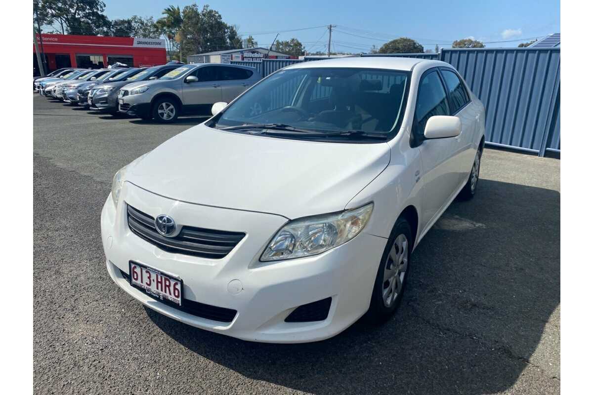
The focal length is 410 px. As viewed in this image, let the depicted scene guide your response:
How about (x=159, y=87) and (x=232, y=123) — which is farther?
(x=159, y=87)

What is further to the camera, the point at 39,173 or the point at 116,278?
the point at 39,173

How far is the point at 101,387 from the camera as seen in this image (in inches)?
84.4

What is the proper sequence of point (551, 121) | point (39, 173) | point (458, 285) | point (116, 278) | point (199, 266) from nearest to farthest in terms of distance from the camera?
1. point (199, 266)
2. point (116, 278)
3. point (458, 285)
4. point (39, 173)
5. point (551, 121)

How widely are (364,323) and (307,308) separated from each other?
24.2 inches

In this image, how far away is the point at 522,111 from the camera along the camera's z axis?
27.3ft

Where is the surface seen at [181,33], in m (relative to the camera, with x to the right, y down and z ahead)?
(-21.28, -30.21, 76.19)

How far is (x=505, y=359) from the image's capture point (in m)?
2.39

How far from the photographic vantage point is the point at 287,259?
2033 mm

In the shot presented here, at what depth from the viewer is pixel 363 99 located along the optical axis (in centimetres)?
323

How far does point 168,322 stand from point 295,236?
47.1 inches

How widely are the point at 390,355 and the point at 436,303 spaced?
721 mm

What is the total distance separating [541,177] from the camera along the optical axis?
658 cm

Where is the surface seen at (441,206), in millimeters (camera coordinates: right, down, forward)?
(1304, 78, 3715)

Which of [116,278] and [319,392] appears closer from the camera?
[319,392]

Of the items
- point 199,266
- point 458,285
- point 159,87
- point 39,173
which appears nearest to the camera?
point 199,266

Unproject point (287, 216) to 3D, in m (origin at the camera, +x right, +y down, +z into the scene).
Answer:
(-0.04, 0.09, 2.07)

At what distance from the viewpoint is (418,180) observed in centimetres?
281

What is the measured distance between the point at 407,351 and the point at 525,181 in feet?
16.2

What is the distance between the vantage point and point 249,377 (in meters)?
2.22

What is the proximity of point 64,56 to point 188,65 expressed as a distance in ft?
131

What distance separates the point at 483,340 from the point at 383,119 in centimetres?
160

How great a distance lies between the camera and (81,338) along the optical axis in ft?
8.27
